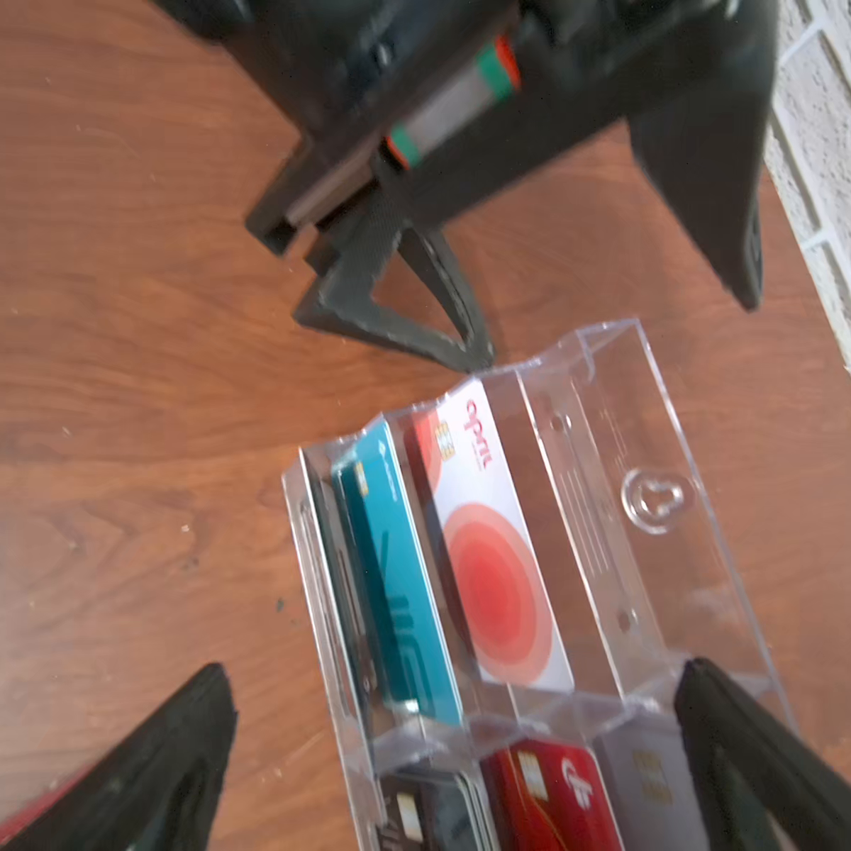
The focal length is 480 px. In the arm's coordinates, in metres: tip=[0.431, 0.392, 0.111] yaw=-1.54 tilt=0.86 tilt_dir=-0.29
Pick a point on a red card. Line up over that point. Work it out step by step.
Red card: pixel (544, 796)
Spot straight below the gripper: (368, 647)
Offset right in the picture ~ 0.047 m
Offset up in the picture ~ -0.036 m
Picture right, in the arm's axes = (cos(yaw), sin(yaw)) = (cos(-1.54), sin(-1.54)) = (0.031, -1.000)
Picture up, in the arm's axes = (-sin(yaw), cos(yaw)) = (1.000, 0.031)
Move = offset right * picture right + offset up * picture up = 0.047 * (0.031, -1.000) + (-0.036) * (1.000, 0.031) = (-0.035, -0.048) m
Target = tip + move = (0.431, 0.392) + (-0.035, -0.048) = (0.396, 0.344) m
Distance to move = sqrt((-0.035)**2 + (-0.048)**2) = 0.059 m
Already lined up (within 0.02 m)? 0.059 >= 0.02, so no
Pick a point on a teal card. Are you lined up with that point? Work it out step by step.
Teal card: pixel (398, 575)
Spot straight below the gripper: (368, 647)
Offset right in the picture ~ 0.005 m
Offset up in the picture ~ 0.022 m
Picture right, in the arm's axes = (cos(yaw), sin(yaw)) = (cos(-1.54), sin(-1.54)) = (0.031, -1.000)
Picture up, in the arm's axes = (-sin(yaw), cos(yaw)) = (1.000, 0.031)
Move = offset right * picture right + offset up * picture up = 0.005 * (0.031, -1.000) + 0.022 * (1.000, 0.031) = (0.022, -0.004) m
Target = tip + move = (0.431, 0.392) + (0.022, -0.004) = (0.453, 0.388) m
Distance to move = sqrt(0.022**2 + (-0.004)**2) = 0.022 m
Lined up (within 0.02 m)? 0.022 >= 0.02, so no
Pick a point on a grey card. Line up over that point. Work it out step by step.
Grey card: pixel (649, 781)
Spot straight below the gripper: (368, 647)
Offset right in the picture ~ 0.068 m
Offset up in the picture ~ -0.029 m
Picture right, in the arm's axes = (cos(yaw), sin(yaw)) = (cos(-1.54), sin(-1.54)) = (0.031, -1.000)
Picture up, in the arm's axes = (-sin(yaw), cos(yaw)) = (1.000, 0.031)
Move = offset right * picture right + offset up * picture up = 0.068 * (0.031, -1.000) + (-0.029) * (1.000, 0.031) = (-0.027, -0.069) m
Target = tip + move = (0.431, 0.392) + (-0.027, -0.069) = (0.404, 0.323) m
Distance to move = sqrt((-0.027)**2 + (-0.069)**2) = 0.074 m
Already lined up (within 0.02 m)? 0.074 >= 0.02, so no
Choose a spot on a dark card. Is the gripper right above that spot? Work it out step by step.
Dark card: pixel (435, 810)
Spot straight below the gripper: (368, 647)
Offset right in the picture ~ 0.017 m
Offset up in the picture ~ -0.040 m
Picture right, in the arm's axes = (cos(yaw), sin(yaw)) = (cos(-1.54), sin(-1.54)) = (0.031, -1.000)
Picture up, in the arm's axes = (-sin(yaw), cos(yaw)) = (1.000, 0.031)
Move = offset right * picture right + offset up * picture up = 0.017 * (0.031, -1.000) + (-0.040) * (1.000, 0.031) = (-0.039, -0.018) m
Target = tip + move = (0.431, 0.392) + (-0.039, -0.018) = (0.392, 0.374) m
Distance to move = sqrt((-0.039)**2 + (-0.018)**2) = 0.043 m
Lined up (within 0.02 m)? 0.043 >= 0.02, so no
